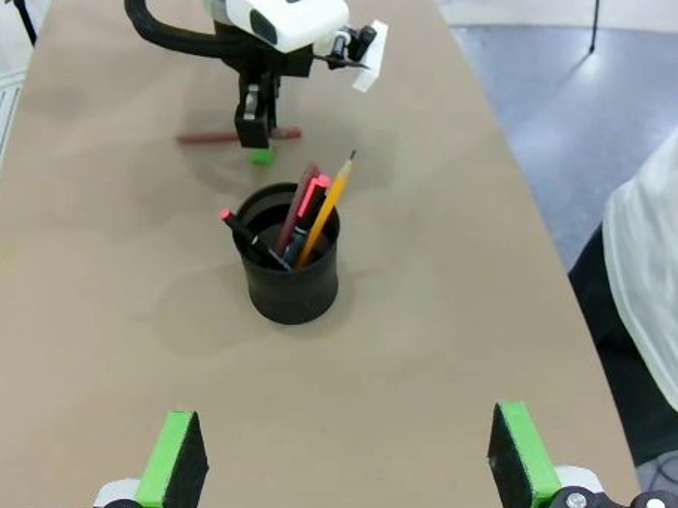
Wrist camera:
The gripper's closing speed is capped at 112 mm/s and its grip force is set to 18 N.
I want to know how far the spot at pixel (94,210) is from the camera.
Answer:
54.0 cm.
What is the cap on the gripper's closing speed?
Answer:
The closing speed is capped at 112 mm/s.
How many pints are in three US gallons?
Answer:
24 pints
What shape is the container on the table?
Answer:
It is roughly cylindrical with a round opening.
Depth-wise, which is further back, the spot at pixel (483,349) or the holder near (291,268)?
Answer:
The spot at pixel (483,349).
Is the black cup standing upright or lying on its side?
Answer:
The black cup is standing upright.
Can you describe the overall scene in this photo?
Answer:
A tan work surface holds a black cup with pens and pencils in it, and a black and white robotic device reaches in near the top. Two green and black gripper fingers show at the bottom edge. A grey floor and part of something with white and black fabric are visible on the right.
